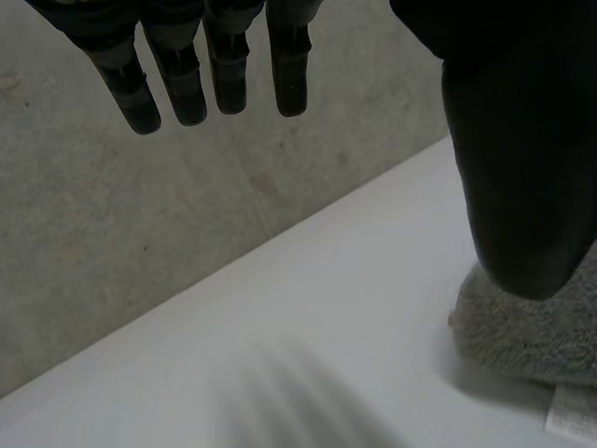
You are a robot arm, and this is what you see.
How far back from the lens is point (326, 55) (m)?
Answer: Around 0.733 m.
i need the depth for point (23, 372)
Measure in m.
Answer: Around 0.578 m.
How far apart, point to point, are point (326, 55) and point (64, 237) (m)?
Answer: Around 0.583 m.
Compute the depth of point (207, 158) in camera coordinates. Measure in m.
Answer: Around 0.660 m.
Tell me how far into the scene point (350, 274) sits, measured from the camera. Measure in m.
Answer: Around 0.446 m.
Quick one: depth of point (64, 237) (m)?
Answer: Around 0.583 m.
